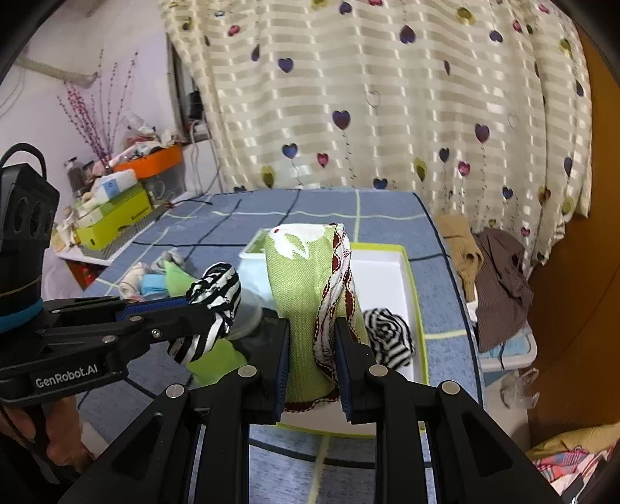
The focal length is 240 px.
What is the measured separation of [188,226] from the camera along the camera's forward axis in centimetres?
57.3

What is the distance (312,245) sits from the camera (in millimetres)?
140

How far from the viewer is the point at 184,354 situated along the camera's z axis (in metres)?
0.13

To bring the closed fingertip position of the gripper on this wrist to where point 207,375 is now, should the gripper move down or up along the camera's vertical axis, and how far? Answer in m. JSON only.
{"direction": "down", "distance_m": 0.066}

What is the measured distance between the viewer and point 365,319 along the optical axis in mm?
247

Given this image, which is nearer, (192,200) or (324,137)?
(324,137)

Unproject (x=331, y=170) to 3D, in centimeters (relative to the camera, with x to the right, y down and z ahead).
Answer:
(7.1, -29.7, 72.1)

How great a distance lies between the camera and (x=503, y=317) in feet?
1.72

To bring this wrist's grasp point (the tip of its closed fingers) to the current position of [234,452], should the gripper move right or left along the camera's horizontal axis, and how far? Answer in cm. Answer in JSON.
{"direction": "left", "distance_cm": 2.0}

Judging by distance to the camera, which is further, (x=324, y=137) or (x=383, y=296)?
(x=324, y=137)

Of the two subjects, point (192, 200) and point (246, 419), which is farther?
point (192, 200)

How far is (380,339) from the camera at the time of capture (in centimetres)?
23.2

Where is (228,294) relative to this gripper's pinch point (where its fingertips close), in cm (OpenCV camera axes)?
(-5.1, -1.7, 1.1)

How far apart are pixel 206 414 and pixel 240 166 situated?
77.6 centimetres

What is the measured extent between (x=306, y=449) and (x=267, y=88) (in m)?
0.79

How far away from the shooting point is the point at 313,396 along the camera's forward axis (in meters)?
0.10

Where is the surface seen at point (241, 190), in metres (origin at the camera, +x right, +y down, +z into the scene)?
(-0.226, -0.244, 0.744)

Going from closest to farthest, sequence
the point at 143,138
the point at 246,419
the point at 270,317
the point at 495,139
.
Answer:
the point at 246,419 < the point at 270,317 < the point at 495,139 < the point at 143,138

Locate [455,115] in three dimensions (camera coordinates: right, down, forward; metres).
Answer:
(0.426, -0.431, 0.499)

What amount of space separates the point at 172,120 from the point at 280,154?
526 millimetres

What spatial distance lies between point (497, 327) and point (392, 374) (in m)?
0.70

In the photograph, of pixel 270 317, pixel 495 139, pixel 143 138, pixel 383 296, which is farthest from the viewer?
pixel 143 138

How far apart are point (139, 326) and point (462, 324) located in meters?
0.33

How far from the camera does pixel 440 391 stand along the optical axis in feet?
0.20

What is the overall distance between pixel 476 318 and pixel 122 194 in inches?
45.48

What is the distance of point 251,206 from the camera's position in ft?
2.05

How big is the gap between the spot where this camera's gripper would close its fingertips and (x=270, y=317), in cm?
16.3
